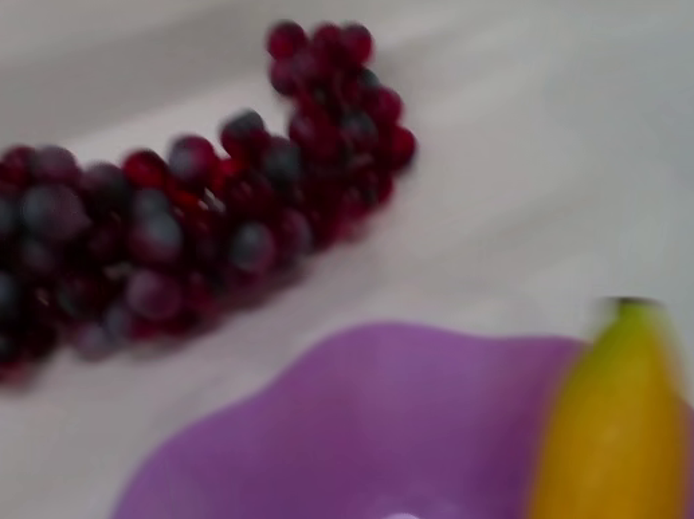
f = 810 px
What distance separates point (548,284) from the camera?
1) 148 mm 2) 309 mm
2
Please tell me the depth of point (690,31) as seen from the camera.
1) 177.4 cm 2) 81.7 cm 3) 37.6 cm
3
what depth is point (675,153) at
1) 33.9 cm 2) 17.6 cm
1
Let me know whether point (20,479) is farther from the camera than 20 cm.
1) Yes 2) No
1
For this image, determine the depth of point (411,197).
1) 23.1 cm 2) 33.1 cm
2
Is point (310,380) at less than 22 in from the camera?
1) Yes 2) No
1
